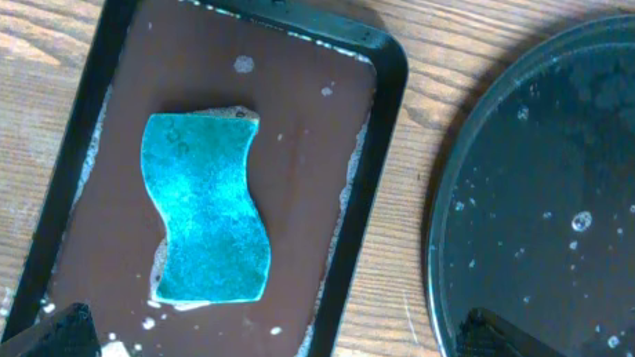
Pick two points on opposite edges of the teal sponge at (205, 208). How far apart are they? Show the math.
True size ≈ 11.6 cm
Endpoints: (197, 113), (213, 302)
Apparent size = √((213 - 197)² + (302 - 113)²) = 190 px
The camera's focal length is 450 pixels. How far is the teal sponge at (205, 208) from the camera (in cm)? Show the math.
Depth = focal length × true size / apparent size = 450 × 11.6 / 190 = 27.5 cm
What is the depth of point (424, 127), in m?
0.329
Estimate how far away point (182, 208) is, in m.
0.274
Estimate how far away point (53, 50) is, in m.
0.293
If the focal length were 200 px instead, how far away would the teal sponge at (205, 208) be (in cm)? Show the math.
Depth = focal length × true size / apparent size = 200 × 11.6 / 190 = 12.2 cm
